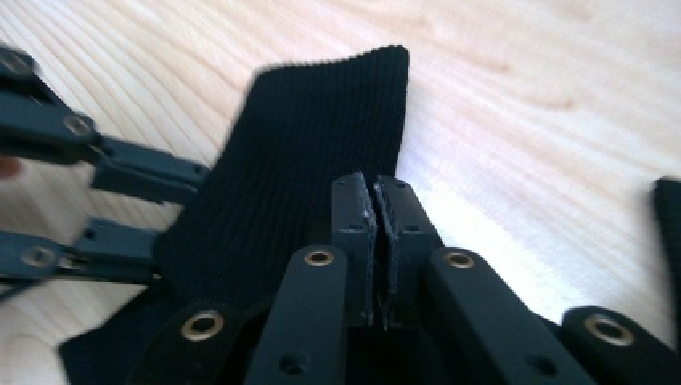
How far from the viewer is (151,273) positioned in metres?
0.10

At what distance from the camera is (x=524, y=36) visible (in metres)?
0.18

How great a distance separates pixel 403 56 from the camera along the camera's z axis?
5.84 inches

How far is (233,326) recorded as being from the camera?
5.6 cm

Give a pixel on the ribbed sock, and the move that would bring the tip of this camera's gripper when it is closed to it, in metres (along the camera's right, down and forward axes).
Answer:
[313,137], offset (-0.019, -0.027, 0.020)

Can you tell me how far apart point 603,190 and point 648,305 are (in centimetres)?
4.4

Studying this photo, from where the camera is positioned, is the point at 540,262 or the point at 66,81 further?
the point at 66,81

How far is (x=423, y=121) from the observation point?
0.513 feet

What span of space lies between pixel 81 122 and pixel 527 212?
156 millimetres

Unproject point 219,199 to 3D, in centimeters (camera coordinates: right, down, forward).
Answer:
(-3.7, 0.2, 10.8)

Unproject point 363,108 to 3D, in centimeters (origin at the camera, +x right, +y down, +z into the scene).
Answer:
(0.9, -3.3, 13.7)

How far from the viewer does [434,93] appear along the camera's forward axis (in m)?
0.16

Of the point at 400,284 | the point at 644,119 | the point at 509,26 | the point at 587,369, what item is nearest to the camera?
the point at 587,369

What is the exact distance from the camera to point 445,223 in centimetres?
13.4

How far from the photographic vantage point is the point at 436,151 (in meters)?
0.15

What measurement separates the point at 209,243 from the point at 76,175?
9.9 cm

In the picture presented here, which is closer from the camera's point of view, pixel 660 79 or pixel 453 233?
pixel 453 233

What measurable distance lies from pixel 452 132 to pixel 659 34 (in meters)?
0.12
